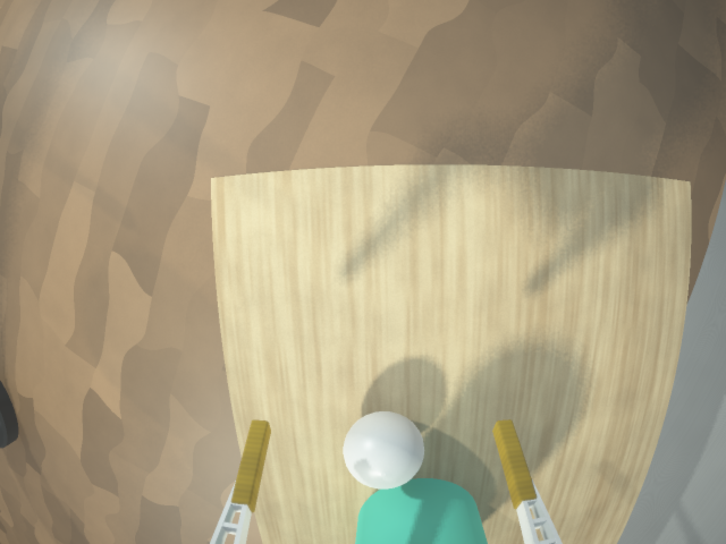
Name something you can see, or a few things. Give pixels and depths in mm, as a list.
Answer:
- ball [383,450]: 161 mm

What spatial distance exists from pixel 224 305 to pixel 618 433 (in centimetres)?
26.8

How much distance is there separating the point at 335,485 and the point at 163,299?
15.7 centimetres

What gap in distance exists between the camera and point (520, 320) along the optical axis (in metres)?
0.189

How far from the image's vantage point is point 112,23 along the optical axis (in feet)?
0.587

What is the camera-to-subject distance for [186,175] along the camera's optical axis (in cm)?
19.0

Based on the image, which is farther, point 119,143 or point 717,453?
point 717,453

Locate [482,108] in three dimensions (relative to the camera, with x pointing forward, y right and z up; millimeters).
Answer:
(176, 63, 87)

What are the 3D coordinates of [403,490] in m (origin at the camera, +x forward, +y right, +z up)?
(0.197, 0.024, -0.132)

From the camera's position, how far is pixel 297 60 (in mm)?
178

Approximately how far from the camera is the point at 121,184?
0.193m

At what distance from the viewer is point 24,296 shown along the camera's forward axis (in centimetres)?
21.0

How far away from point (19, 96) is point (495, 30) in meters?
0.362

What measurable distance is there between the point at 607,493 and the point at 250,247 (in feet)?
0.995

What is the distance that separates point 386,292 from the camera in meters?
0.191

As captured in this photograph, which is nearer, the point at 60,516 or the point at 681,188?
the point at 681,188

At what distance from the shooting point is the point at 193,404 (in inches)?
8.20
